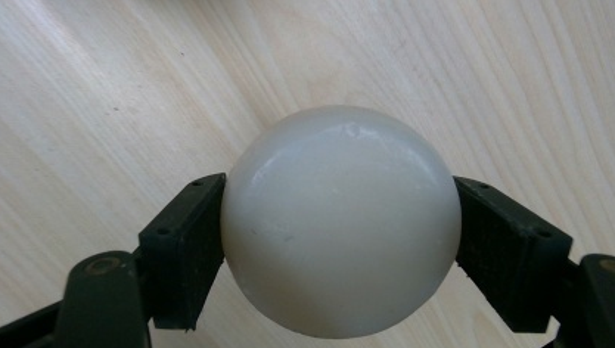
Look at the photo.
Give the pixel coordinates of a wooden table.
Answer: <106, 87>
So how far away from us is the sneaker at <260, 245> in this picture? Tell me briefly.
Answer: I'd need a view that shows the sneaker, and this one doesn't.
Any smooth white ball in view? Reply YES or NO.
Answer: YES.
